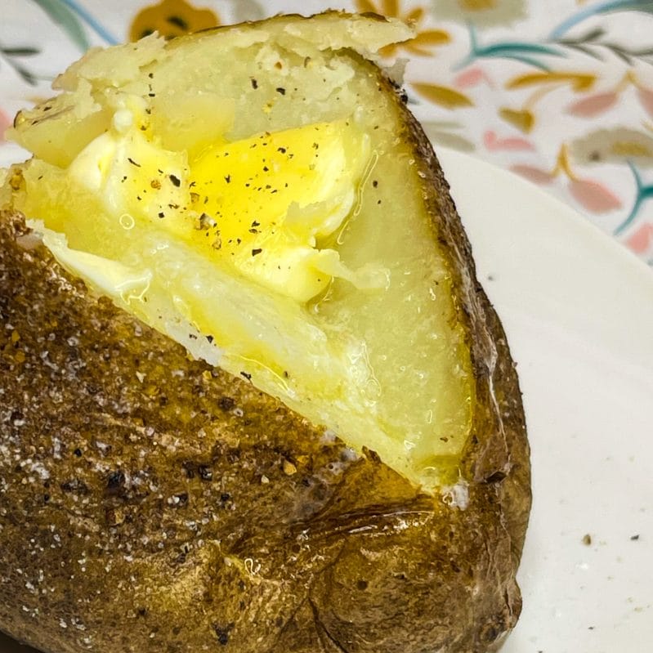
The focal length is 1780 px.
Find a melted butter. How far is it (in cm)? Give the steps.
Location: (238, 196)
Opposite edges: (72, 163), (346, 216)
Apparent span = √((346 - 72)² + (216 - 163)²) = 279 px
True span ≈ 3.5 cm
Depth = focal length × true span / apparent span = 1780 × 3.5 / 279 = 22.3 cm
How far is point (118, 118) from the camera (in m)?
0.223
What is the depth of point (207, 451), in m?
0.215
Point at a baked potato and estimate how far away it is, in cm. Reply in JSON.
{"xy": [210, 384], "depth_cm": 21.2}
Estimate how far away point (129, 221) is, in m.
0.220
